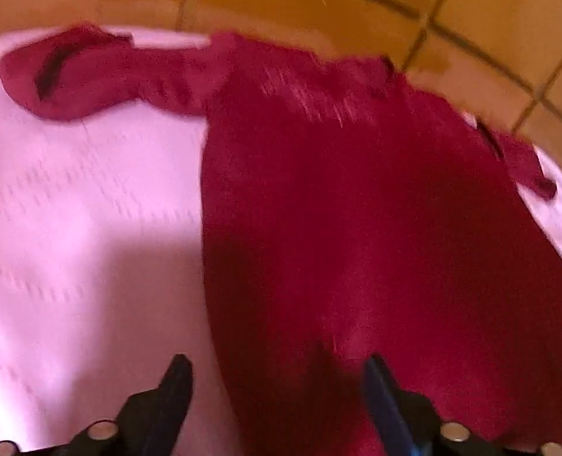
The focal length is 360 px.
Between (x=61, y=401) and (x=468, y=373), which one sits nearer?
(x=61, y=401)

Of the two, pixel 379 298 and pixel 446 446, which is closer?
pixel 446 446

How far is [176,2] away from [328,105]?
312 mm

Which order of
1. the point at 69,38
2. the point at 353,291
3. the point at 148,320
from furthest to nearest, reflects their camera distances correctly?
the point at 69,38, the point at 353,291, the point at 148,320

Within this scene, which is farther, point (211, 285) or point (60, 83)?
point (60, 83)

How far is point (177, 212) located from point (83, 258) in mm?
68

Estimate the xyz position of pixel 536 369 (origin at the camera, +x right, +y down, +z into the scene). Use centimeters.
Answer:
(20.1, 10.3, 21.3)

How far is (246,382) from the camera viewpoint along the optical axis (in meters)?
0.157

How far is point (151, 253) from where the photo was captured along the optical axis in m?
0.197

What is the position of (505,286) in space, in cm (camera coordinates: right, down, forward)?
(19.5, 4.4, 26.5)

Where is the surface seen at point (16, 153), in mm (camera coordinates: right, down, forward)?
(-197, -64, 214)

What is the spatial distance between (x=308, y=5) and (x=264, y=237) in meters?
0.470

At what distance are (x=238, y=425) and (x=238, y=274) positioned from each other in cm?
8.5

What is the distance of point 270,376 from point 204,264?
0.076 meters

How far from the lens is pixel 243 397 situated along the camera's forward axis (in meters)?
0.151

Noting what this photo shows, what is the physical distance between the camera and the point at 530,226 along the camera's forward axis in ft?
1.201

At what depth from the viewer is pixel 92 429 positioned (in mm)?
65

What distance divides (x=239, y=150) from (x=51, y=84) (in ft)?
0.622

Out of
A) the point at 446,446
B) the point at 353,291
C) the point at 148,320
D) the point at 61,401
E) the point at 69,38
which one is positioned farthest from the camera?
the point at 69,38

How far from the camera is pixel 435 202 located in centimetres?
31.4

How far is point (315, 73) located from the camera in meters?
0.435

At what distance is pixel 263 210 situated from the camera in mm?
241

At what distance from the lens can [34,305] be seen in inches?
5.86
